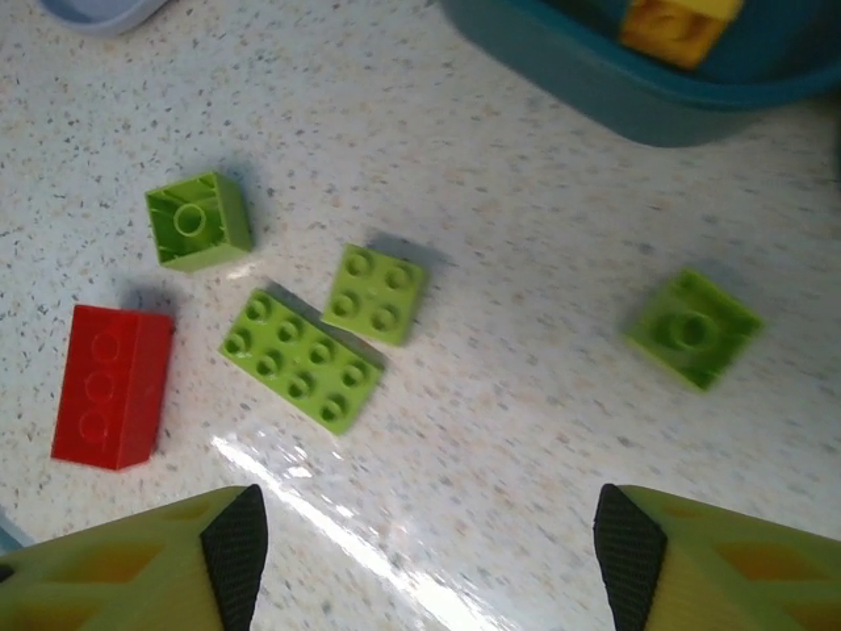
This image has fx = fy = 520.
- Robot, how far are your fingertips from the red lego? (in cm) A rough figure will do. Leave out the unit.
= 17
- How far to the left or right of where the gripper is pointing is the lime green brick at 281,349? (in cm) A rough figure will do.
= left by 6
- How much does the wrist need to advance for the fingertips to be even with the lime green brick at 281,349? (in cm) A rough figure will do. Leave out the unit.
= 11
